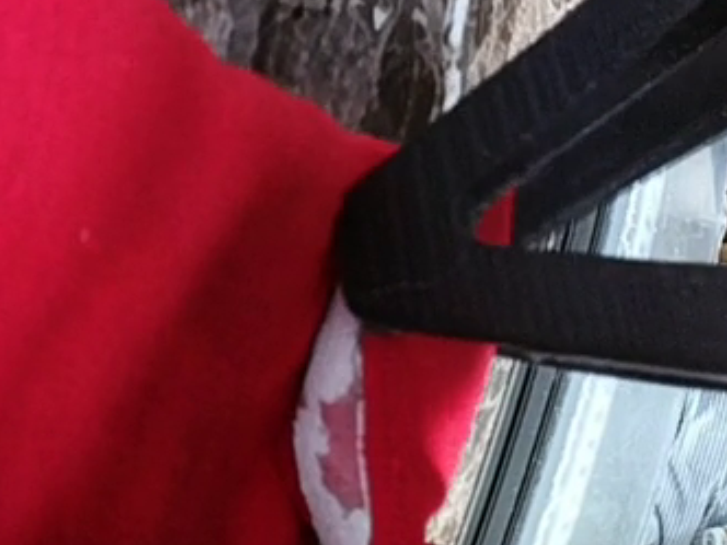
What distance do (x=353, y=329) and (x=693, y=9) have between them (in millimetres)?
51

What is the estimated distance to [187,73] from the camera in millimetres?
61

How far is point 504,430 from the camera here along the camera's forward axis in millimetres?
184

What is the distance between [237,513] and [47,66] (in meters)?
0.055

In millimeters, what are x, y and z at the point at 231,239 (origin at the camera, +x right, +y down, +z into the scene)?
(-13, -3, 72)

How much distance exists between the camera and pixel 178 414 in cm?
7.1

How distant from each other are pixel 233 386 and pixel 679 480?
85.2 cm

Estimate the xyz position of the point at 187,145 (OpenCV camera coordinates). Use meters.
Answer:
(-0.015, -0.011, 0.064)

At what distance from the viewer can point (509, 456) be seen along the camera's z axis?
0.194m

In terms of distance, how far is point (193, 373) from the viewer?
72 millimetres

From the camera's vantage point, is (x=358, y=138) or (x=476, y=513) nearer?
(x=358, y=138)

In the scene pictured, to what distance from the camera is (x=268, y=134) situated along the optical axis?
0.074 metres

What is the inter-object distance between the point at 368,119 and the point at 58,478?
0.208 ft

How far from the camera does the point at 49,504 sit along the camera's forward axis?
0.193ft

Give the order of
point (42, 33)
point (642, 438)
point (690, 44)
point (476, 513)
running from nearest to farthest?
point (42, 33) → point (690, 44) → point (476, 513) → point (642, 438)

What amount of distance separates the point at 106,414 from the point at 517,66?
5.4 centimetres

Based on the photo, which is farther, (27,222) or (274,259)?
(274,259)

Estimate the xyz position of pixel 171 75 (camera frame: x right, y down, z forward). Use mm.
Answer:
(-16, -16, 60)

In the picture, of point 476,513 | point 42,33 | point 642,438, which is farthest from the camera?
point 642,438

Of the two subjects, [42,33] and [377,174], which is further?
[377,174]

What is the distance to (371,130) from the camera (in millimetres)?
103

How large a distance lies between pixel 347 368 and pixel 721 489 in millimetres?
869

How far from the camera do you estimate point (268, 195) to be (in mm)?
76
